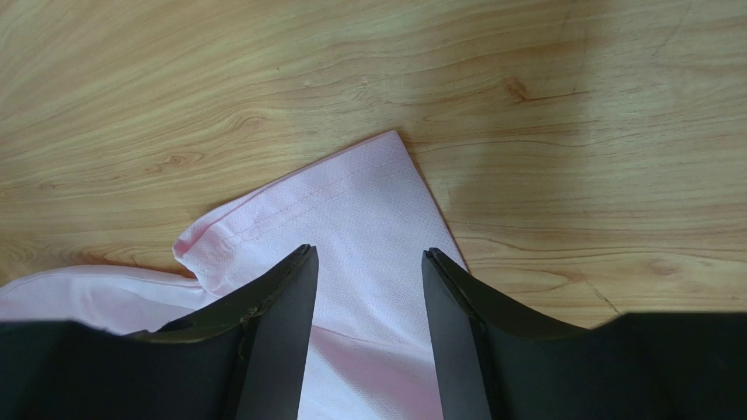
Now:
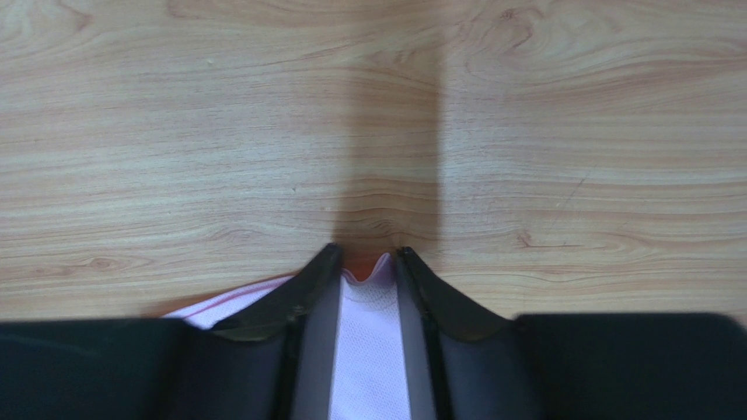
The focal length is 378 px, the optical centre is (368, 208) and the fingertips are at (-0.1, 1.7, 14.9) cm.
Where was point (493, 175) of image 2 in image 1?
[458, 10]
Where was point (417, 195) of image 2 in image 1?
[385, 53]
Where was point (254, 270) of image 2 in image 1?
[271, 157]
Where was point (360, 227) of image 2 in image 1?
[341, 100]
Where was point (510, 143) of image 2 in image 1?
out of view
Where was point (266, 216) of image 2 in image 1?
[265, 100]
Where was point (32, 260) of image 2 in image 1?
[140, 161]
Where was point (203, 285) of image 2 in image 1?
[241, 174]
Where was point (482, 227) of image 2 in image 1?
[463, 82]
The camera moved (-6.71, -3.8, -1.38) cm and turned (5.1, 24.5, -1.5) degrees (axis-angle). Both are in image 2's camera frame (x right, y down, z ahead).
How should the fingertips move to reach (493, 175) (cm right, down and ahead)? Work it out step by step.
Match in image 1: (458, 10)
Lens distortion: small
Corrected for the turn = (458, 10) rotated by (-5.1, -24.5, 1.5) degrees = (298, 53)
Parallax in x = 298 − 493 = -195 px
Pixels from centre = 298 − 368 = -70 px
Depth = (focal length × move right − pixels from centre × move ahead) ÷ parallax = (378 × (-6.71) − (-70) × (-1.38)) ÷ (-195) = (-2536.38 − 96.6) ÷ (-195) = -2632.98 ÷ (-195) = 13.5 cm
Right of the camera = (x − centre x) × depth ÷ focal length = (493 − 368) × 13.5 ÷ 378 = 4.5 cm
Down from the camera = (y − centre y) × depth ÷ focal length = (175 − 208) × 13.5 ÷ 378 = -1.2 cm
Offset = (right, down, depth) − fingertips = (4.5, -1.2, 13.5) − (-0.1, 1.7, 14.9) = (4.6, -2.9, -1.4) cm
Between the fingers? no
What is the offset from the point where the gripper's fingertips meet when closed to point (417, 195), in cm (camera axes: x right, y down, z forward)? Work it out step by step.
Match in image 1: (385, 53)
Lens distortion: small
Corrected for the turn = (385, 53) rotated by (-5.1, -24.5, 1.5) degrees = (222, 80)
Parallax in x = 222 − 417 = -195 px
Pixels from centre = 222 − 368 = -146 px
Depth = (focal length × move right − pixels from centre × move ahead) ÷ parallax = (378 × (-6.71) − (-146) × (-1.38)) ÷ (-195) = (-2536.38 − 201.48) ÷ (-195) = -2737.86 ÷ (-195) = 14.0 cm
Right of the camera = (x − centre x) × depth ÷ focal length = (417 − 368) × 14.0 ÷ 378 = 1.8 cm
Down from the camera = (y − centre y) × depth ÷ focal length = (195 − 208) × 14.0 ÷ 378 = -0.5 cm
Offset = (right, down, depth) − fingertips = (1.8, -0.5, 14.0) − (-0.1, 1.7, 14.9) = (1.9, -2.2, -0.9) cm
Between the fingers? no
